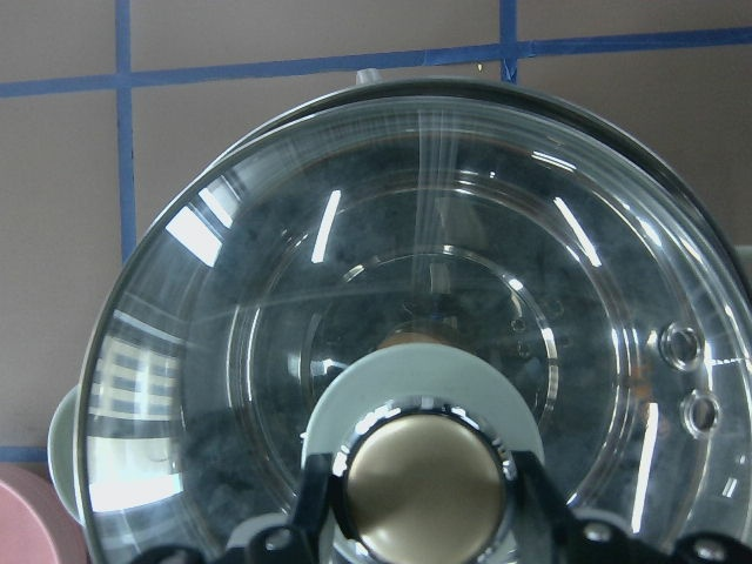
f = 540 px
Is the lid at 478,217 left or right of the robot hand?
right
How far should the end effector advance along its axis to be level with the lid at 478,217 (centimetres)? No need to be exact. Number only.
9
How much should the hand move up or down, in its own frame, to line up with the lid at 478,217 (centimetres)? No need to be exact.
8 up
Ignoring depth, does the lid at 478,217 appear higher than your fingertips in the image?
yes
